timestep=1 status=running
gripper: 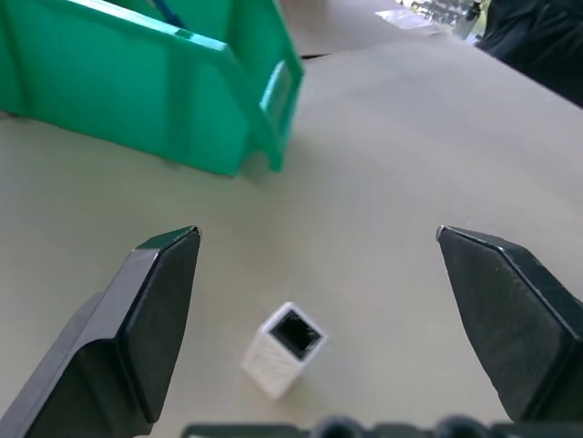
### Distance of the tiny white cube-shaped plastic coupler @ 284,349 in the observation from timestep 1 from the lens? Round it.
5 in

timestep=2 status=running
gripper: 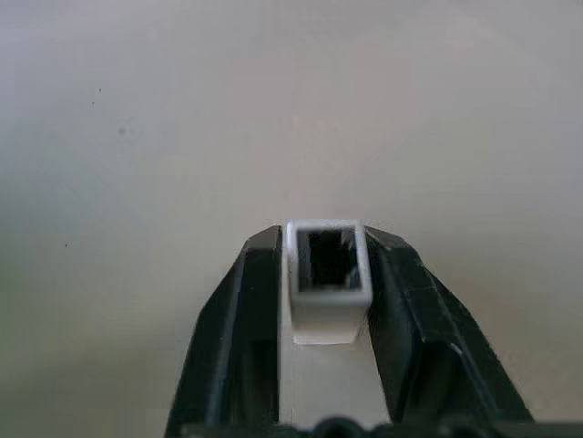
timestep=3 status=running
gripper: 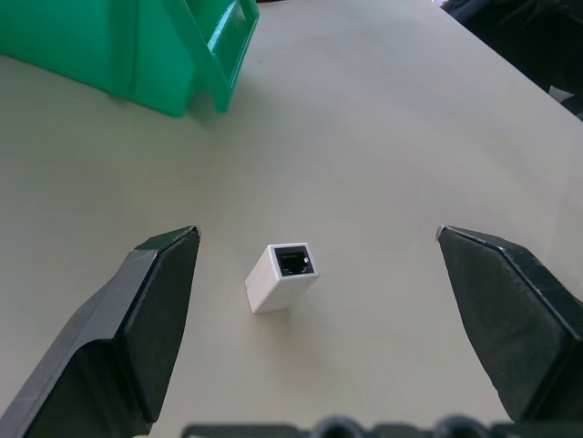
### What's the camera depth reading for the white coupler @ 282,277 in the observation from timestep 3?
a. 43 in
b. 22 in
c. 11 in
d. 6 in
d. 6 in

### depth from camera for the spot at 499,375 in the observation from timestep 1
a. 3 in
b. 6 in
a. 3 in

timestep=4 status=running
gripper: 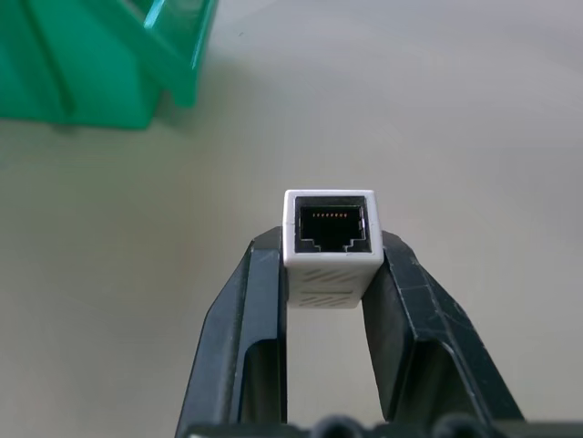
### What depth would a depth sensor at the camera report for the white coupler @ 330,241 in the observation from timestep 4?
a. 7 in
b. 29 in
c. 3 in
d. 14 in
c. 3 in

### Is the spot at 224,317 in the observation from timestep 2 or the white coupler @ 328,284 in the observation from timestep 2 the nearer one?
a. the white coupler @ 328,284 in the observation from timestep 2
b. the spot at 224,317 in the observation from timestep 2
b. the spot at 224,317 in the observation from timestep 2

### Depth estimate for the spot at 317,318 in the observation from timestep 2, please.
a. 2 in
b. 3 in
b. 3 in

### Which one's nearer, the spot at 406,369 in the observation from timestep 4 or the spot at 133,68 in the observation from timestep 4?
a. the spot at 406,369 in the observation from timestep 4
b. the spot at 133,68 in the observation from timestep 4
a. the spot at 406,369 in the observation from timestep 4

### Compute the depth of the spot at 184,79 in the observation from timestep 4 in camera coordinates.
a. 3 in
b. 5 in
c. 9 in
b. 5 in

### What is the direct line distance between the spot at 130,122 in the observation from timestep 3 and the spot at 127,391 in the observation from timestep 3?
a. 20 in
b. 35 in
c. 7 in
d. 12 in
c. 7 in

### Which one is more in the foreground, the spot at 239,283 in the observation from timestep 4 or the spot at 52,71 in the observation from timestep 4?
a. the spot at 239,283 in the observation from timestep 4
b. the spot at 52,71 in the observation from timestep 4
a. the spot at 239,283 in the observation from timestep 4

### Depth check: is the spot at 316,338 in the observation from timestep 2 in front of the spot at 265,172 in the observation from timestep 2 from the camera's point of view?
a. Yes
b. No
a. Yes

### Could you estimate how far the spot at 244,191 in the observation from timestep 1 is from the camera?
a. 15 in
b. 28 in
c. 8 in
c. 8 in

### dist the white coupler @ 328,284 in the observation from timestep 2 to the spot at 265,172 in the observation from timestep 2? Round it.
2 in

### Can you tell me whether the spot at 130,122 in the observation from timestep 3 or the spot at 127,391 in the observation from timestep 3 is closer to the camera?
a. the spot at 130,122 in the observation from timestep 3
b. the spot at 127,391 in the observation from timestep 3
b. the spot at 127,391 in the observation from timestep 3

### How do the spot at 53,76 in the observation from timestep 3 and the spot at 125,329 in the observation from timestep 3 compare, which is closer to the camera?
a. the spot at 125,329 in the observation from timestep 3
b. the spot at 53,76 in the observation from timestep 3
a. the spot at 125,329 in the observation from timestep 3

